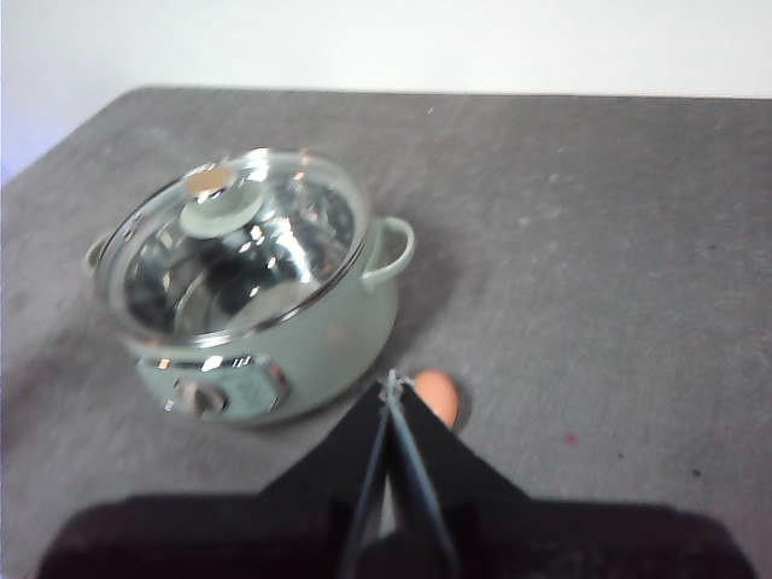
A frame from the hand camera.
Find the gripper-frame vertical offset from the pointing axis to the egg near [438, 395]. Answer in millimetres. You'd move 167 millimetres down.
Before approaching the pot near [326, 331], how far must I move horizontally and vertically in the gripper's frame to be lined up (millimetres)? You'd move 53 millimetres left and 110 millimetres down.
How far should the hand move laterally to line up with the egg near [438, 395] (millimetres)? Probably 35 millimetres right.
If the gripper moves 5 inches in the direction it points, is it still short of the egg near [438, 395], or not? Yes.
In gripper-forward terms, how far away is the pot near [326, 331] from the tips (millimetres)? 263 millimetres.
